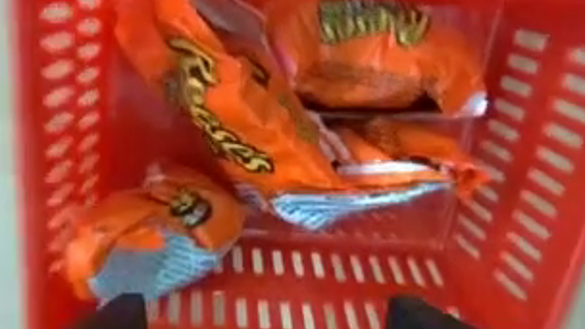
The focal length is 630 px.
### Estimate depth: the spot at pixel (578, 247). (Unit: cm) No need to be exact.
17 cm

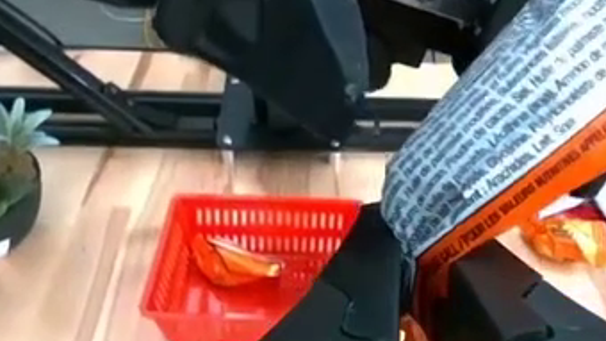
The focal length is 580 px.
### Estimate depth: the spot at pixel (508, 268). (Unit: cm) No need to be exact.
8 cm

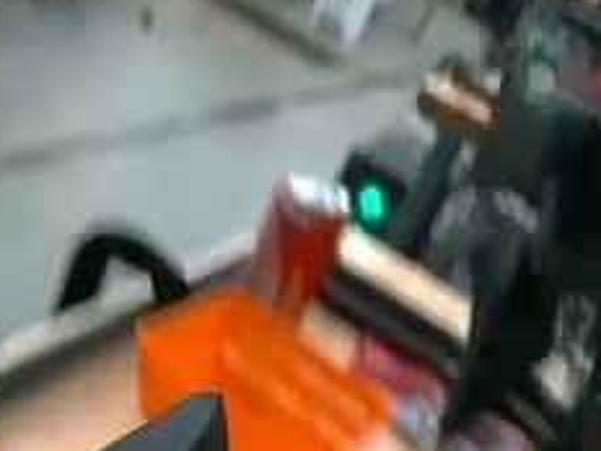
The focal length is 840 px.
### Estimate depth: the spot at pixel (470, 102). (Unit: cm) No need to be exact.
181 cm

